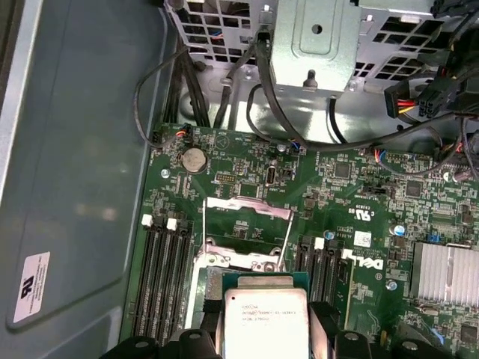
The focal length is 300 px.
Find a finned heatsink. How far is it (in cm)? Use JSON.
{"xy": [445, 273], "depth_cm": 22.2}
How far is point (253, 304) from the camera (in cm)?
14.5
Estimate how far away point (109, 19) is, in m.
0.173
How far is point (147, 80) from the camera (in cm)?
23.3
